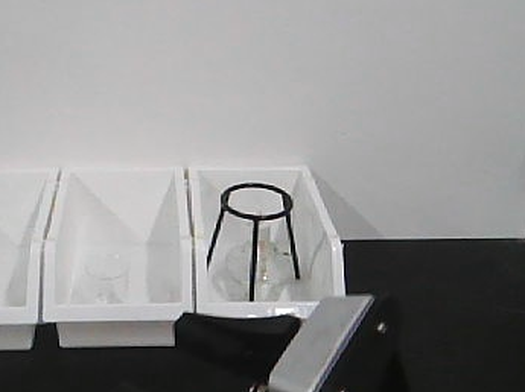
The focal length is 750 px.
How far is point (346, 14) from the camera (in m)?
0.88
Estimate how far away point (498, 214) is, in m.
1.01
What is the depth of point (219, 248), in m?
0.97
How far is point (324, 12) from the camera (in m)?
0.88
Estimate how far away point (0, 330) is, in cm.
77.3
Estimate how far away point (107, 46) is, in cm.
88.8
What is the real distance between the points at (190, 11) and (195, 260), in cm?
29.3
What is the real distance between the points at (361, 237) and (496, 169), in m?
0.20
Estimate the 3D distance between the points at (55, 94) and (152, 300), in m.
0.27
